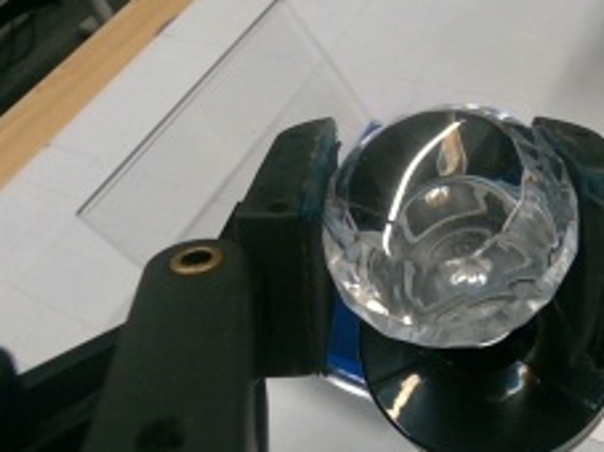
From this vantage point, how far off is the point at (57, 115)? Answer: ~47.1 cm
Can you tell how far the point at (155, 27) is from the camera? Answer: ~50.2 cm
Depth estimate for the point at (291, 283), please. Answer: ~8.3 cm
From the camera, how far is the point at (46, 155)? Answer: ~41.6 cm
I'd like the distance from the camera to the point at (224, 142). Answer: ~26.9 cm
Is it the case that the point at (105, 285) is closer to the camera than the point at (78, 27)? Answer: yes
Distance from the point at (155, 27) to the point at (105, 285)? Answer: ~25.9 cm
